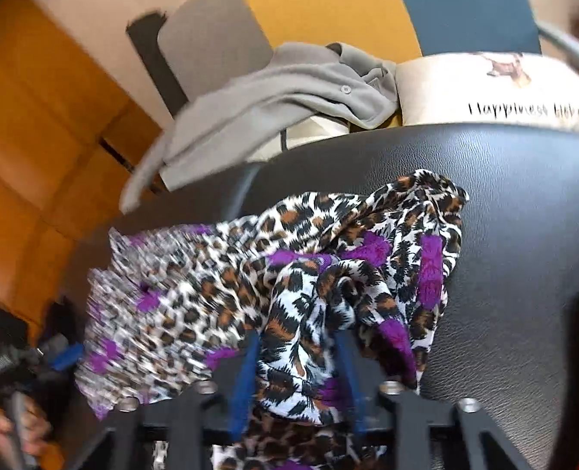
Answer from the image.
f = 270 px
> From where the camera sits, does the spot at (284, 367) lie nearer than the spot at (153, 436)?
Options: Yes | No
No
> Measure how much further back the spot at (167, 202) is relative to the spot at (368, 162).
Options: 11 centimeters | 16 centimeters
16 centimeters
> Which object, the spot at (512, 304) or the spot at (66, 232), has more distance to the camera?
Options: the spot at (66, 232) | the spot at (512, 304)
the spot at (66, 232)
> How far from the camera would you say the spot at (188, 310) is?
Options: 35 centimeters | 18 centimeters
18 centimeters
